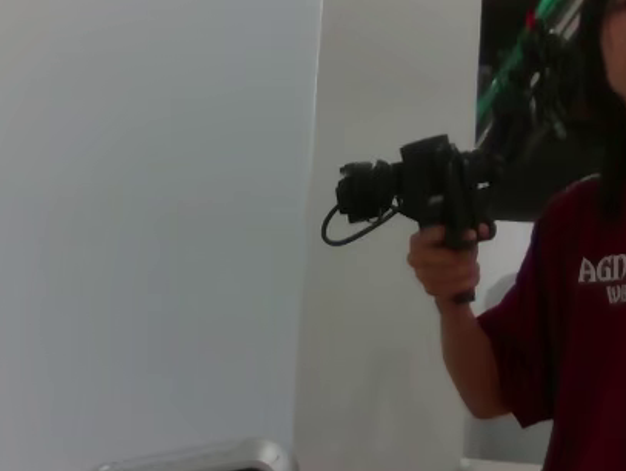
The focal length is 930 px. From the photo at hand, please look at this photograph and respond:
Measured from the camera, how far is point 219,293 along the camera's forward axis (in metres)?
0.837

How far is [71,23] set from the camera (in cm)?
88.7

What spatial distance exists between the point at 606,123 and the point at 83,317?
0.690m

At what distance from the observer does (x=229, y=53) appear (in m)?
0.895

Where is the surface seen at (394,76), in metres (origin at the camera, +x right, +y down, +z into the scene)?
(0.172, -0.339, 2.040)

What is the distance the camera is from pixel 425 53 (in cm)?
205.2

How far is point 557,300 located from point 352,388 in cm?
78.3

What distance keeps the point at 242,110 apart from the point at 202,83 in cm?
4.6

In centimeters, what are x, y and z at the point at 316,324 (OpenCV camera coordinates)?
(0.7, 18.2, 192.0)

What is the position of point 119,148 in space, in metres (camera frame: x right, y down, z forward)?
(-0.179, -0.081, 0.861)

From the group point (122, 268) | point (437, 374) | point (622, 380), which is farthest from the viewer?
point (437, 374)

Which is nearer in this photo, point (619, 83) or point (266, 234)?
point (266, 234)

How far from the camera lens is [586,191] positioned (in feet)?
3.886

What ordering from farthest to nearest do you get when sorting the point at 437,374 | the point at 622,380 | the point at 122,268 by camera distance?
the point at 437,374
the point at 622,380
the point at 122,268

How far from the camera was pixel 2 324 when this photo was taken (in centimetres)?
81.4

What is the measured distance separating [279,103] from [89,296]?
252mm

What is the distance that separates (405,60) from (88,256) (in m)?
1.335

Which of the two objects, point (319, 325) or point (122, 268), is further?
point (319, 325)

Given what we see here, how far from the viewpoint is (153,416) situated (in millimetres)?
805

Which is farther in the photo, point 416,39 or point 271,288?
point 416,39

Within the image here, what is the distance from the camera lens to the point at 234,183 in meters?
0.863

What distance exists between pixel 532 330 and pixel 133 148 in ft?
1.909

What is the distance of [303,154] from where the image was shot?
876mm
